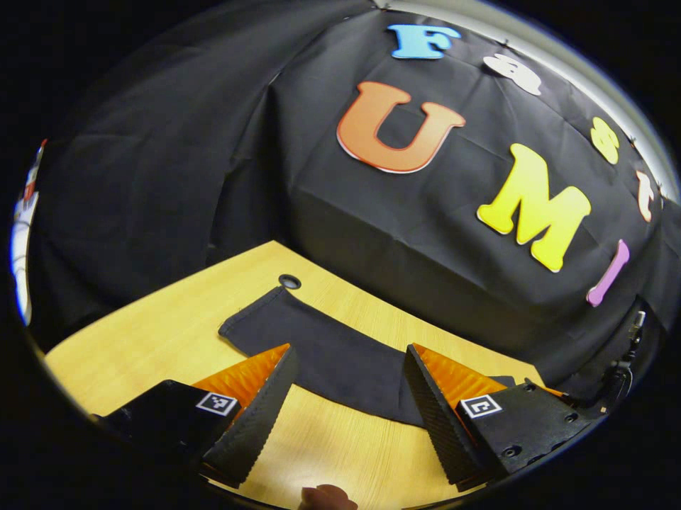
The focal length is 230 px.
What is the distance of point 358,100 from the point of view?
0.475m

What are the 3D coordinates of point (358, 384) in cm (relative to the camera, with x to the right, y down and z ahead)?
(2.4, 22.5, 29.5)

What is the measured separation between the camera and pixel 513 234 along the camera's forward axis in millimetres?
457

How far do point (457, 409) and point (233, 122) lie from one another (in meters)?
0.741

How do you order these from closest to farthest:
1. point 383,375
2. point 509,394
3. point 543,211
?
point 509,394 < point 383,375 < point 543,211

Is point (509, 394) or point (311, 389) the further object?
point (311, 389)

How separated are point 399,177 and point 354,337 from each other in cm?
41.9

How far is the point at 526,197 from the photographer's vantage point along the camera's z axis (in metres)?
0.418

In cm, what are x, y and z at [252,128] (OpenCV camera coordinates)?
(-26.5, -42.3, 53.6)

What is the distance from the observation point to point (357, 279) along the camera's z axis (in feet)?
2.003

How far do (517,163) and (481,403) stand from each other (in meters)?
0.622

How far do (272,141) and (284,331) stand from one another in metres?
0.561

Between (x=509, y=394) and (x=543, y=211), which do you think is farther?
(x=543, y=211)

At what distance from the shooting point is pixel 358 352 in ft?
1.195

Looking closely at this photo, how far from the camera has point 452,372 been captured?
0.302 ft

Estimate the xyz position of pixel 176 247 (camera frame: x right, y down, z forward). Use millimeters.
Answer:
(-522, -30, 581)

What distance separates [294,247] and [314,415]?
510mm

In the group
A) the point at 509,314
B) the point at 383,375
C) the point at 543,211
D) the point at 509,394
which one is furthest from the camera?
the point at 509,314

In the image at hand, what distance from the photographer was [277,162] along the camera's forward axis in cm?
57.3

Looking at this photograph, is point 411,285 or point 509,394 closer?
point 509,394

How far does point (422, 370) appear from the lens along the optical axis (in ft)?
0.324

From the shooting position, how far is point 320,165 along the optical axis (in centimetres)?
54.4

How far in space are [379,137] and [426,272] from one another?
409 mm
